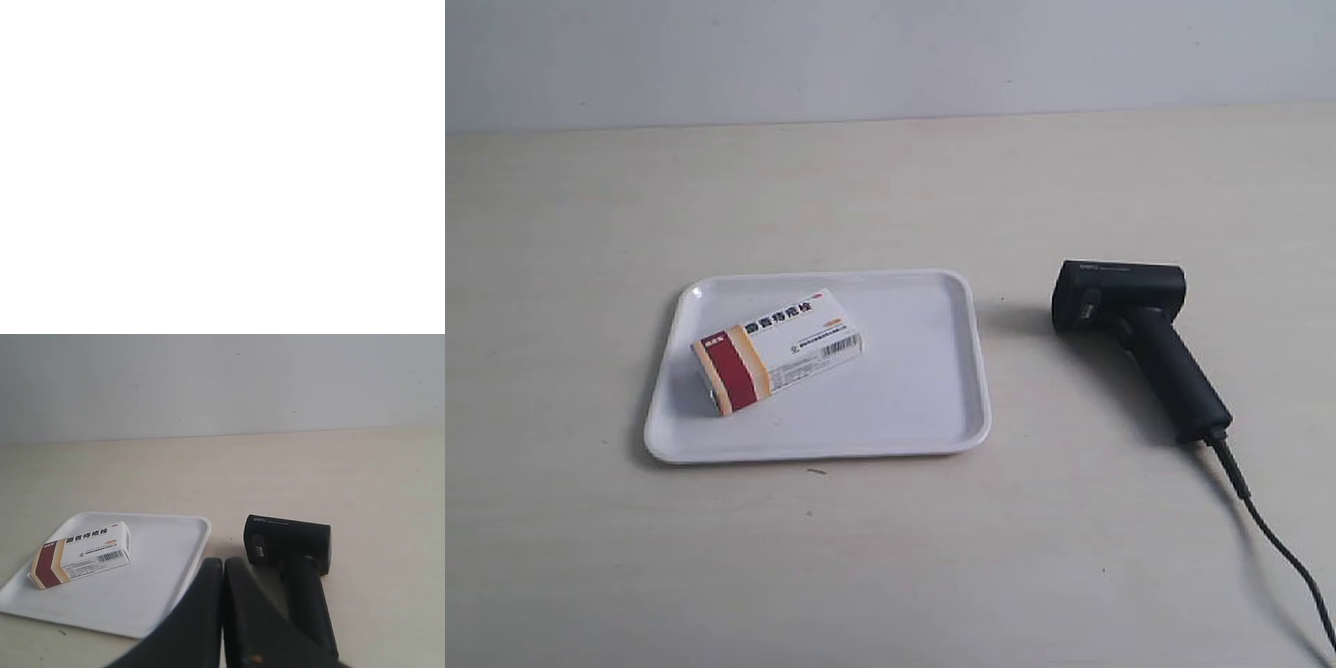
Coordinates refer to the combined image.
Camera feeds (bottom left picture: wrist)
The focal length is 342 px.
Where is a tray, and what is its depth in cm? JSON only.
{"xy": [163, 571], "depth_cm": 43.3}
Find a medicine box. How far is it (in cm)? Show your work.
Pixel: (81, 553)
Endpoints: (73, 535), (86, 576)
Span in pixels = √((86 − 73)² + (576 − 535)²) = 43 px
Physical span ≈ 6.1 cm
Depth = focal length × physical span / span in pixels = 342 × 6.1 / 43 = 48.5 cm
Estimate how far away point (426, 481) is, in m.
0.47
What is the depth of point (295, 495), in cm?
50.5
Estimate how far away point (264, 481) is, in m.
0.55
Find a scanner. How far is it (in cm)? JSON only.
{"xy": [292, 557], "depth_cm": 36.2}
